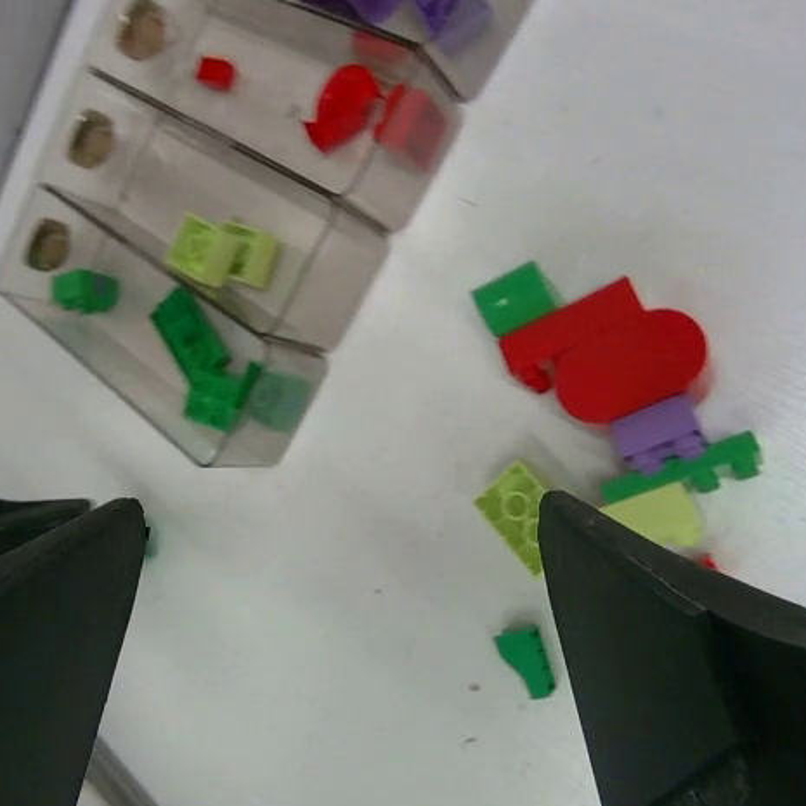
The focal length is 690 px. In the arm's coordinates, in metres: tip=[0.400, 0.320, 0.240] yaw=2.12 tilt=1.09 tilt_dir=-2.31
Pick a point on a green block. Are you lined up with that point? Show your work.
Green block: at (735, 455)
Going straight down, the gripper lands at: (559, 514)
Error right in the picture ≈ 0.078 m
Error up in the picture ≈ 0.022 m
Picture right, in the arm's axes = (cos(yaw), sin(yaw)) = (cos(2.12), sin(2.12)) = (-0.522, 0.853)
Picture up, in the arm's axes = (-sin(yaw), cos(yaw)) = (-0.853, -0.522)
Move = error right · picture right + error up · picture up = 0.078 · (-0.522, 0.853) + 0.022 · (-0.853, -0.522) = (-0.059, 0.055) m
Goal = tip + move = (0.400, 0.320) + (-0.059, 0.055) = (0.341, 0.375) m
Length of the move = √((-0.059)² + 0.055²) = 0.081 m
Lined up (within 0.02 m)? 0.081 ≥ 0.02, so no
